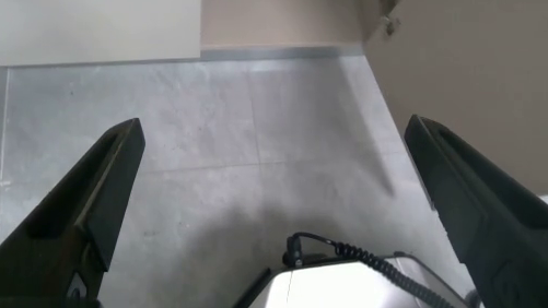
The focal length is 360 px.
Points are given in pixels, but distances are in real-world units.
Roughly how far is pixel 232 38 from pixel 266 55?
0.158 meters

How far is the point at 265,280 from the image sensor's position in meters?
0.552

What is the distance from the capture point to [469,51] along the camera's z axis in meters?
0.570

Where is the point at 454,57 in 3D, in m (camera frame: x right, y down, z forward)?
(0.302, -0.163, 0.601)

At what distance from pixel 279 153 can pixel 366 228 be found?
27.5cm

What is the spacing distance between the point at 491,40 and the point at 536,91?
0.319 ft

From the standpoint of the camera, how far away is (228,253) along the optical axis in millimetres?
781

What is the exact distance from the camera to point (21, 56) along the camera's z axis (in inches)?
25.13

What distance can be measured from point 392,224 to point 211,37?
0.610 meters

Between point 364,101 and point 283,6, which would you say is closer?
point 283,6

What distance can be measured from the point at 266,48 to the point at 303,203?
0.370 metres

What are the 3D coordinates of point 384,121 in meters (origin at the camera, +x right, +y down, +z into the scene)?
(0.288, -0.085, 0.937)

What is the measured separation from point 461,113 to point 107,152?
626mm

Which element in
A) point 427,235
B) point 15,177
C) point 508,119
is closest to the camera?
point 508,119

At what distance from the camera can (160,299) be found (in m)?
0.732

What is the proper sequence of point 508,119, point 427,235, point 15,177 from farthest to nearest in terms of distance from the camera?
1. point 427,235
2. point 15,177
3. point 508,119

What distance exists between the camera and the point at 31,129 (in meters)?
0.750

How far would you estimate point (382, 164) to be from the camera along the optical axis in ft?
2.977

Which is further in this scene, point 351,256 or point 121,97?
point 121,97

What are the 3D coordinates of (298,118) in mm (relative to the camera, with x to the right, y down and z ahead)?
(60, -90, 893)

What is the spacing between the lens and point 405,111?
754 mm

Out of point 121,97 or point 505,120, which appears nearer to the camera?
point 505,120

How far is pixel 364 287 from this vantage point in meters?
0.564
